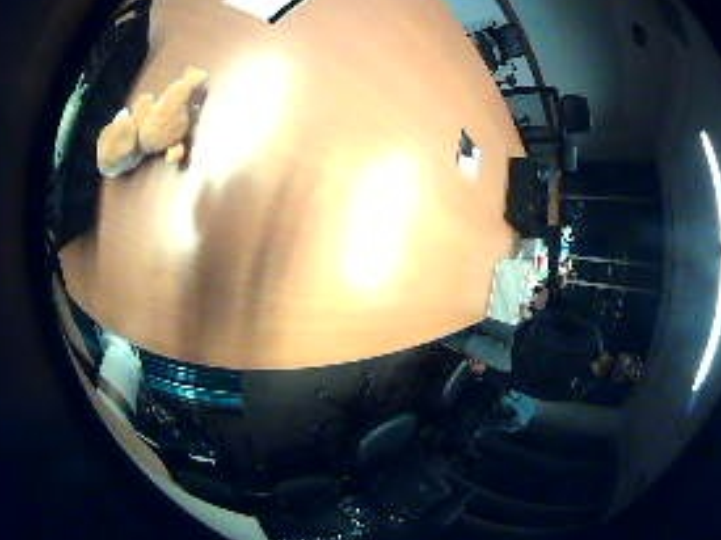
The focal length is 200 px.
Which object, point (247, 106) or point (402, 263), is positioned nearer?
point (247, 106)

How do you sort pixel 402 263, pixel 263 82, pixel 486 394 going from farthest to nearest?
1. pixel 486 394
2. pixel 402 263
3. pixel 263 82

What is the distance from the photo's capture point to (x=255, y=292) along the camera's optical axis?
329 millimetres

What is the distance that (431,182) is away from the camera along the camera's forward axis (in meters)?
0.49

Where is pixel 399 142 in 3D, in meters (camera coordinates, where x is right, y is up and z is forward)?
(0.087, 0.306, 0.402)

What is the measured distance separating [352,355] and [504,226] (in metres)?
1.04

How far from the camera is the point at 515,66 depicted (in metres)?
0.92

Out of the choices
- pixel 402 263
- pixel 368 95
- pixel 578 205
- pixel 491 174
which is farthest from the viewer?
pixel 578 205

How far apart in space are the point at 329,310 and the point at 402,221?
270 millimetres

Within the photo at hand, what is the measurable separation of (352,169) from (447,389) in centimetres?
179.2

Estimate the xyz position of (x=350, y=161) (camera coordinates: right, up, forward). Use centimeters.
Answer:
(-2.8, 21.3, 35.3)

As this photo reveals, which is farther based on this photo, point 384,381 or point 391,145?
point 384,381

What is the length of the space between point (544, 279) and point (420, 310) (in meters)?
1.21

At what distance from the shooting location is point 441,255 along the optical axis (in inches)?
23.33

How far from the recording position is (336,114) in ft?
1.01

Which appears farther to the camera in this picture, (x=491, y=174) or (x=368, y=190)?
(x=491, y=174)

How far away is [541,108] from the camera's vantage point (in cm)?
138.0

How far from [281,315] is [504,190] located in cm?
116.1

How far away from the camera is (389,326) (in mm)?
527

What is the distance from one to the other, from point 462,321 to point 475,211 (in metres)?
0.48

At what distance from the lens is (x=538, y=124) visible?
158.1 cm

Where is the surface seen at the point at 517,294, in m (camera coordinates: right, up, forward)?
(0.788, -0.170, 0.814)

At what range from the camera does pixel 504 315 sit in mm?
875
